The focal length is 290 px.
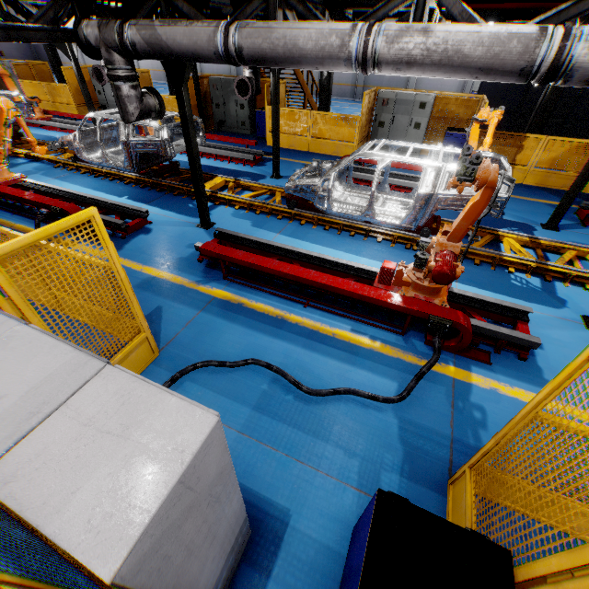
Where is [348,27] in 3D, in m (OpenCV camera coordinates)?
(0.67, -3.31, 3.65)

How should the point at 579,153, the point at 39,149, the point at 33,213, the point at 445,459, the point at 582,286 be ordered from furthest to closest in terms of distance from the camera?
the point at 579,153 > the point at 39,149 > the point at 33,213 > the point at 582,286 > the point at 445,459

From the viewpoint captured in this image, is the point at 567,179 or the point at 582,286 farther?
the point at 567,179

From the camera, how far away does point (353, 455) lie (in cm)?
331

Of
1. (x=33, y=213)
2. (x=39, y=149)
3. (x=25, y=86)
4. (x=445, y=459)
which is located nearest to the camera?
(x=445, y=459)

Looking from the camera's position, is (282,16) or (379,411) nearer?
(379,411)

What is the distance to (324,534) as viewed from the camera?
2771 millimetres

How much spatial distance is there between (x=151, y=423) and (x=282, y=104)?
15.4 m

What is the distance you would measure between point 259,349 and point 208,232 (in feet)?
12.6

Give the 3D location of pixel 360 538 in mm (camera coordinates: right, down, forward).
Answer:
(467, 1736, 2092)

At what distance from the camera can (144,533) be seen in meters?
1.03

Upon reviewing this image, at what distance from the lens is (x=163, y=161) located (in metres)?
9.53

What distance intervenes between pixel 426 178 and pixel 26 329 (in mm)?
6267

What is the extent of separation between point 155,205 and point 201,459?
8256 millimetres

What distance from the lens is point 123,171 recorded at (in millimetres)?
9078

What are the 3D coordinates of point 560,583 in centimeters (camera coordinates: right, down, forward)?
(127, 138, 141)

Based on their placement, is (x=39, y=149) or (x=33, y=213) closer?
(x=33, y=213)

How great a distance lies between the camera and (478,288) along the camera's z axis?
5.69 meters

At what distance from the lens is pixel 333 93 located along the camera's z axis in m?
25.1

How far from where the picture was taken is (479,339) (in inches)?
181

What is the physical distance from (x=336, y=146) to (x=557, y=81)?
31.8 ft

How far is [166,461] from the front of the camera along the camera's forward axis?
3.92 ft

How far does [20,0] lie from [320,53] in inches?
254
